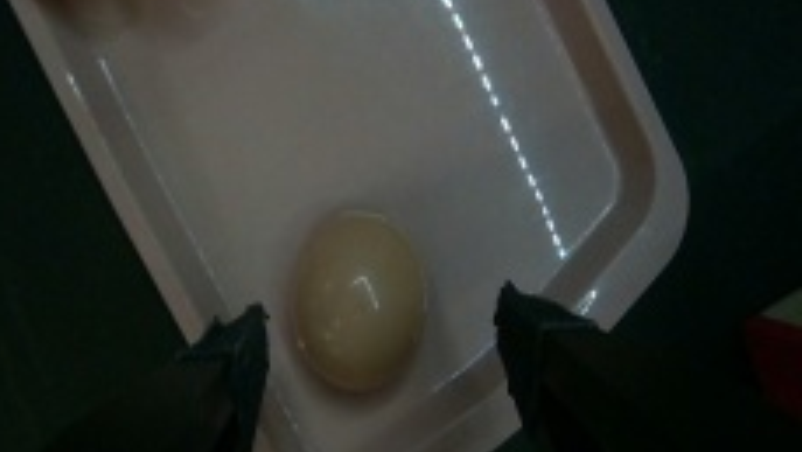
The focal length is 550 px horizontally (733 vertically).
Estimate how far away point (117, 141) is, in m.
0.18
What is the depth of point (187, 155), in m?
0.18
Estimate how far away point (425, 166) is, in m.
0.18
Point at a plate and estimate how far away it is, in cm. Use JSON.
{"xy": [327, 57], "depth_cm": 18.3}
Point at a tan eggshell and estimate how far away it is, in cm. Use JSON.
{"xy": [355, 296], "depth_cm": 16.1}
